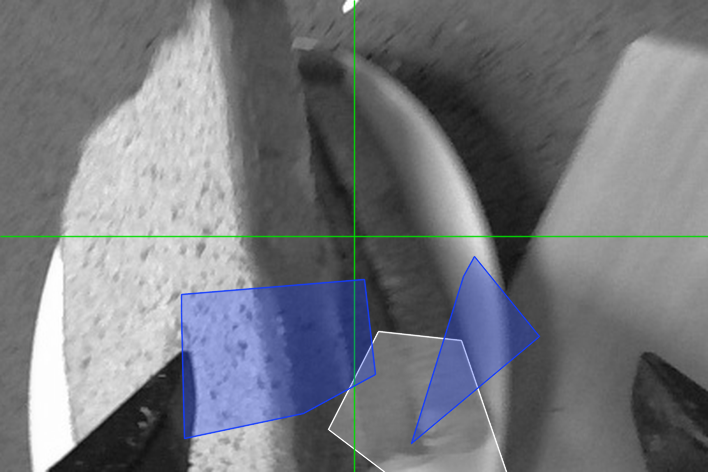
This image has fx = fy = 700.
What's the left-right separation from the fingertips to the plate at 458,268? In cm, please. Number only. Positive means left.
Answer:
-1.7
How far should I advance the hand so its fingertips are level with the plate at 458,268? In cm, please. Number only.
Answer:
5.3
